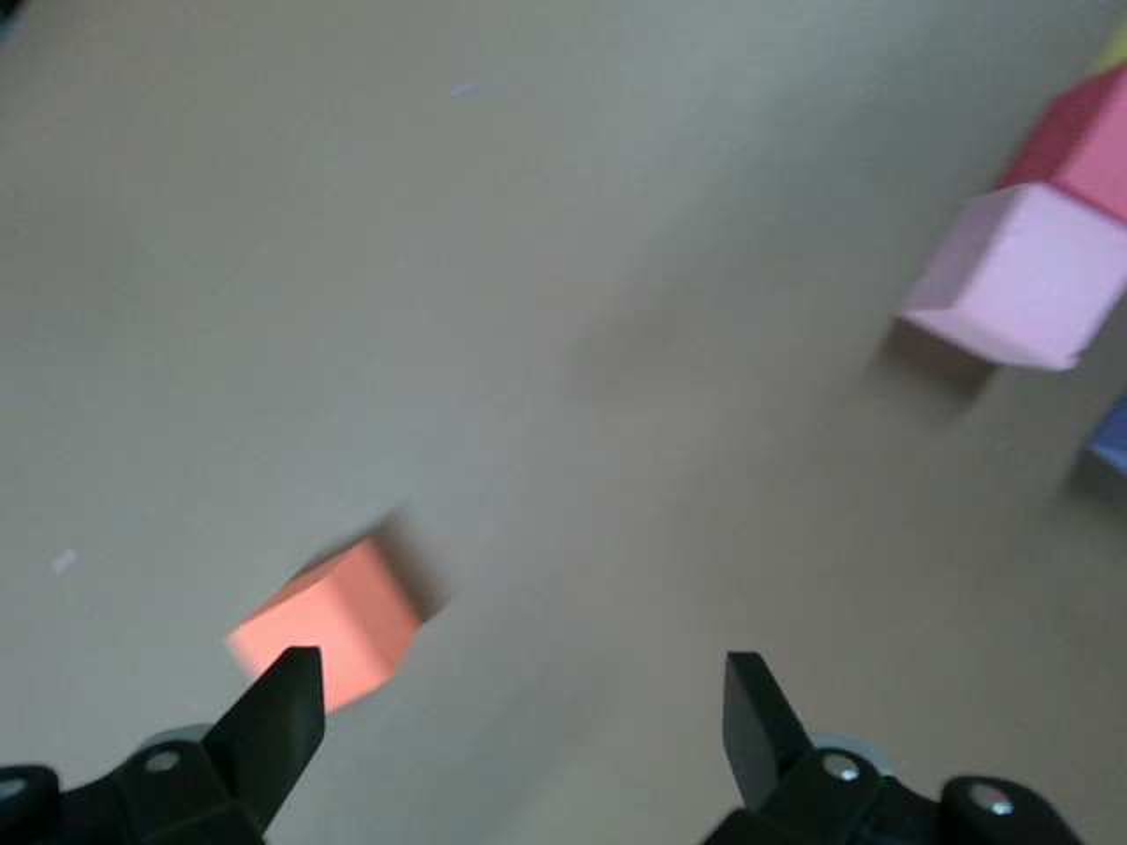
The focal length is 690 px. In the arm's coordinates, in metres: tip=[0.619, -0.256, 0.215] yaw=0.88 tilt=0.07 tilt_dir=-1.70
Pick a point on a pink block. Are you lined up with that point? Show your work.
Pink block: pixel (1025, 275)
Spot straight below the gripper: (575, 490)
Offset right in the picture ~ 0.204 m
Offset up in the picture ~ 0.109 m
Picture right, in the arm's axes = (cos(yaw), sin(yaw)) = (cos(0.88), sin(0.88)) = (0.637, 0.771)
Picture up, in the arm's axes = (-sin(yaw), cos(yaw)) = (-0.771, 0.637)
Move = offset right * picture right + offset up * picture up = 0.204 * (0.637, 0.771) + 0.109 * (-0.771, 0.637) = (0.046, 0.227) m
New position = tip + move = (0.619, -0.256) + (0.046, 0.227) = (0.665, -0.029) m
Length of the move = sqrt(0.046**2 + 0.227**2) = 0.232 m
Lined up (within 0.02 m)? 0.232 >= 0.02, so no
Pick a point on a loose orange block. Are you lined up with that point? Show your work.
Loose orange block: pixel (326, 620)
Spot straight below the gripper: (575, 490)
Offset right in the picture ~ -0.123 m
Offset up in the picture ~ -0.054 m
Picture right, in the arm's axes = (cos(yaw), sin(yaw)) = (cos(0.88), sin(0.88)) = (0.637, 0.771)
Picture up, in the arm's axes = (-sin(yaw), cos(yaw)) = (-0.771, 0.637)
Move = offset right * picture right + offset up * picture up = -0.123 * (0.637, 0.771) + (-0.054) * (-0.771, 0.637) = (-0.037, -0.129) m
New position = tip + move = (0.619, -0.256) + (-0.037, -0.129) = (0.582, -0.385) m
Length of the move = sqrt((-0.037)**2 + (-0.129)**2) = 0.134 m
Lined up (within 0.02 m)? 0.134 >= 0.02, so no
